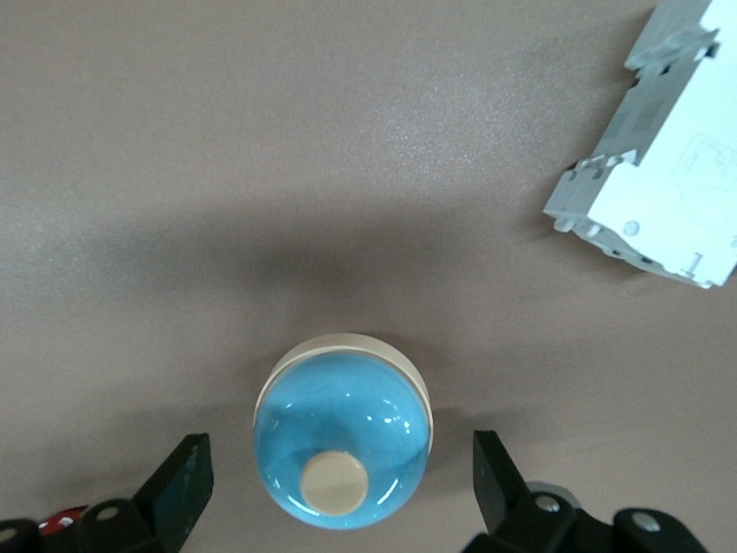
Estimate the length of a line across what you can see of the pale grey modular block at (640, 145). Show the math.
Actual span ~ 7.1 cm
Edges: (640, 36), (640, 267)
Apparent span = 267 - 36 = 231 px
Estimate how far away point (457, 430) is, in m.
0.165
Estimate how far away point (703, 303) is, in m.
0.153
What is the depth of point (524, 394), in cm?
16.1
